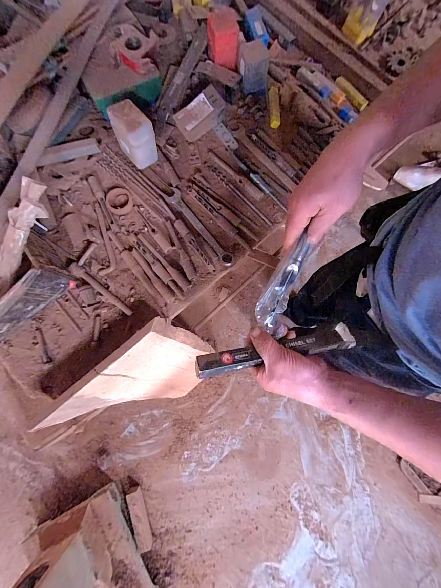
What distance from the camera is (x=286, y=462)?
1.13 metres

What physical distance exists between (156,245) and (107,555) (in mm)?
1224

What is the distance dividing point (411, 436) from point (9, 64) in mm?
840

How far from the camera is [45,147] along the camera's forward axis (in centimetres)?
50.8

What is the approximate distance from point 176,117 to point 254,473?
4.422 ft

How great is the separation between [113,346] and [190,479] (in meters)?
0.97

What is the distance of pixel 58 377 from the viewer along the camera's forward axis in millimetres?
467

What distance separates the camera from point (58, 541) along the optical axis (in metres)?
0.92

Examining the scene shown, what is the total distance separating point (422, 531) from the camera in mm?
1071

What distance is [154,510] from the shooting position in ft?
3.53

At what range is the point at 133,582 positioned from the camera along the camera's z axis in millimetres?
956

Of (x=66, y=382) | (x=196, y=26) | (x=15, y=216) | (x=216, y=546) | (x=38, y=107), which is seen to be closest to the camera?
(x=15, y=216)

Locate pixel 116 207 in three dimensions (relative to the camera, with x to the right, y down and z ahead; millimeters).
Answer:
(-224, -186, 530)

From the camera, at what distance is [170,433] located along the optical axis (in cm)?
113.7

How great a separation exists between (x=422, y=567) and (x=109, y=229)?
1775mm

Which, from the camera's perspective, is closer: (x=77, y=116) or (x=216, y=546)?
(x=77, y=116)

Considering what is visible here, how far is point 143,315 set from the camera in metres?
0.49

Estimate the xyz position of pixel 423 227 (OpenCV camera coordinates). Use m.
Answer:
(0.241, -0.079, 0.292)

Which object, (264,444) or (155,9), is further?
(264,444)

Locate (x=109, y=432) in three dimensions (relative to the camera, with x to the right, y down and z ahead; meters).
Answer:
(-0.511, 0.638, 1.134)

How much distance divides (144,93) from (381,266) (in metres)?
0.59

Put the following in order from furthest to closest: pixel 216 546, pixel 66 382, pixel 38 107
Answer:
pixel 216 546 > pixel 38 107 > pixel 66 382

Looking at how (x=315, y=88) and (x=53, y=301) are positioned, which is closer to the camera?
(x=53, y=301)
